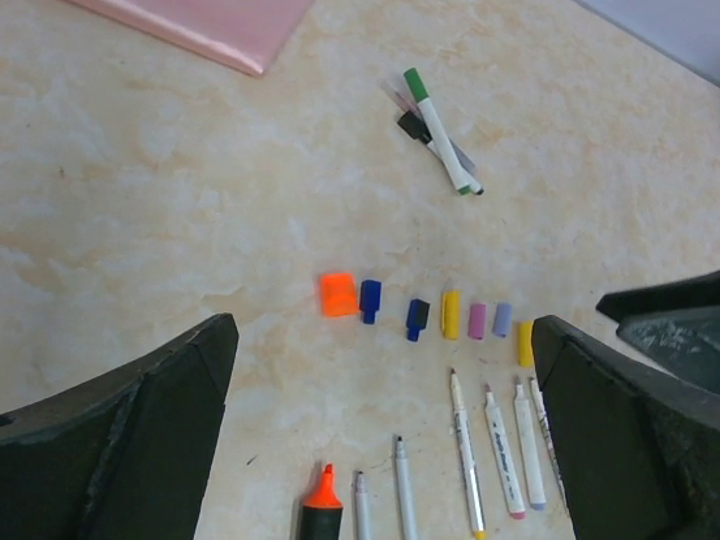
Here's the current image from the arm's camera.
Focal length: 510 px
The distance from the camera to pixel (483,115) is 51.5 centimeters.
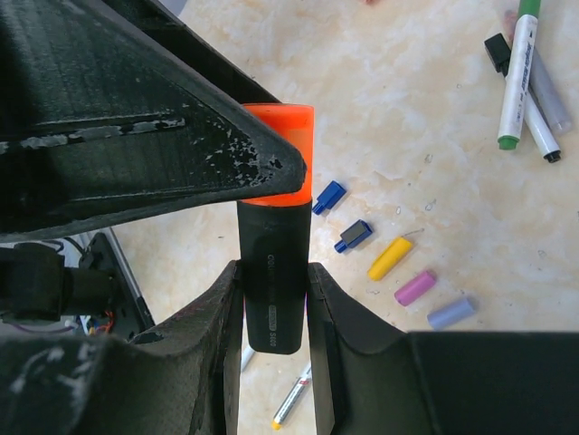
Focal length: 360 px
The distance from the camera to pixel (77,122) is 8.6 centimeters.
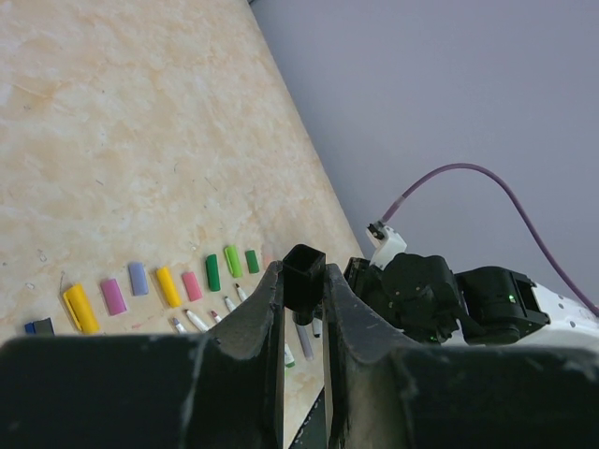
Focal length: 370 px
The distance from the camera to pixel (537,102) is 66.9 centimeters.
